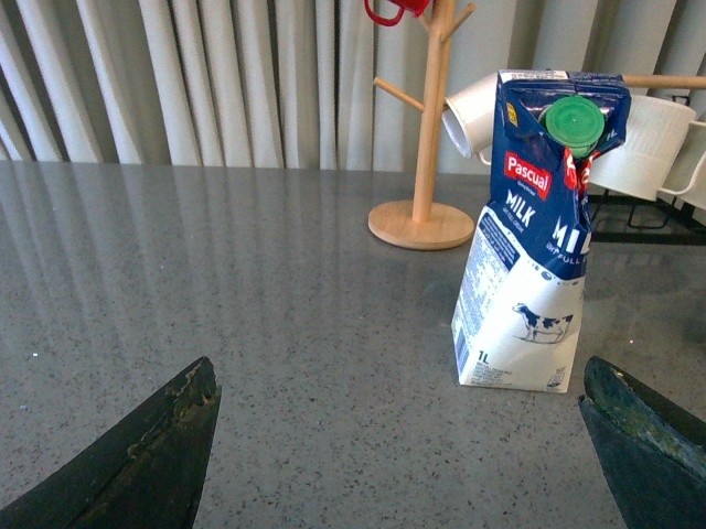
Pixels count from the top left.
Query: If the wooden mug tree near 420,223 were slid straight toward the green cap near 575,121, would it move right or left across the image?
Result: Right.
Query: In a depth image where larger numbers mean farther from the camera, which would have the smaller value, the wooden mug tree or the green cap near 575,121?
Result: The green cap.
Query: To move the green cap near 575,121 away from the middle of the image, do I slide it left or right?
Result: Right.
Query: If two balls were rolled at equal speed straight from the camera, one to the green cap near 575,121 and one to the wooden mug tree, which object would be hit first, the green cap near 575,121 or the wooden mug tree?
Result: The green cap.
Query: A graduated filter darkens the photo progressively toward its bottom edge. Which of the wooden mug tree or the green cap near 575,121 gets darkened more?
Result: The wooden mug tree.
